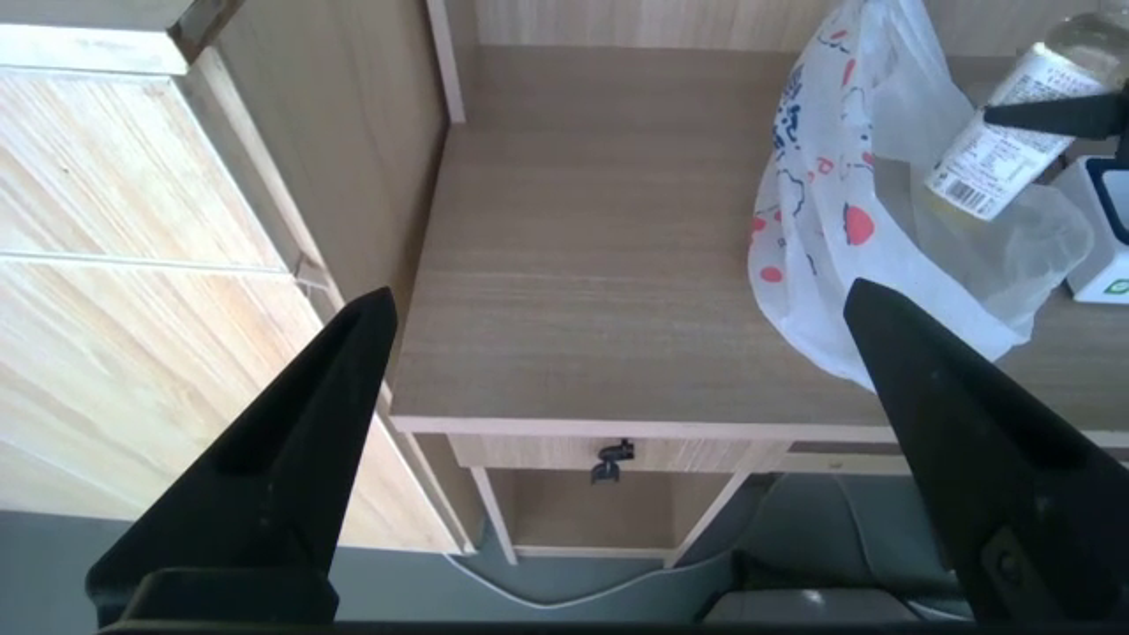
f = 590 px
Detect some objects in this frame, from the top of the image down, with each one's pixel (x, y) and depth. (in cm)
- wooden cabinet: [191, 191], 29.3 cm
- white plastic bag: [976, 288], 46.9 cm
- wooden cabinet: [588, 337], 45.4 cm
- black clip: [607, 470], 47.1 cm

